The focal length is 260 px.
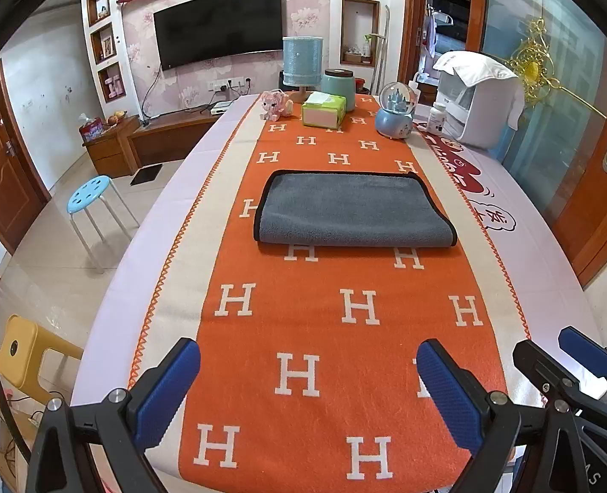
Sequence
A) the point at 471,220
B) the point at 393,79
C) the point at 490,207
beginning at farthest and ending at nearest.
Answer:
the point at 393,79 > the point at 490,207 > the point at 471,220

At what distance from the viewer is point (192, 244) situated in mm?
373

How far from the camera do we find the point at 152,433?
0.187ft

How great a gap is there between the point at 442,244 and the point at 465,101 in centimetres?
55.4

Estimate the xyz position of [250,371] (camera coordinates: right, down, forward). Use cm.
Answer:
(-5.6, 13.0, 24.8)

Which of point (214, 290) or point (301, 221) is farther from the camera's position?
point (301, 221)

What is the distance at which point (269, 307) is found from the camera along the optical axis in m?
0.301

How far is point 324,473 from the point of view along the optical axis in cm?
17.4

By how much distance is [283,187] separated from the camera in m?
0.445

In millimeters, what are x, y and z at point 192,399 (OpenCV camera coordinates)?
(-118, 158, 223)

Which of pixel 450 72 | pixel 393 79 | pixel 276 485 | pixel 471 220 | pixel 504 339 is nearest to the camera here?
pixel 276 485

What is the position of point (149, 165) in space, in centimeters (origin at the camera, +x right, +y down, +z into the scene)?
(-146.3, -80.3, 210.5)

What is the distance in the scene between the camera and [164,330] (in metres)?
0.277

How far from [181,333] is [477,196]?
1.951ft

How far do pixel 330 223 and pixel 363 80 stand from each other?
180.1 centimetres

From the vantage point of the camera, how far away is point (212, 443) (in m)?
0.191

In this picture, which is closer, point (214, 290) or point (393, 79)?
point (214, 290)

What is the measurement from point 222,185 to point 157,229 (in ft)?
0.494

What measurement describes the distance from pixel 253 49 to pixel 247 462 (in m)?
2.399

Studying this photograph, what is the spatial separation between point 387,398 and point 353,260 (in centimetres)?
18.3

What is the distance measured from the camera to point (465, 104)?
576 millimetres

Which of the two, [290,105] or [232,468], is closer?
[232,468]

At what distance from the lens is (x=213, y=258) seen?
35.3 cm
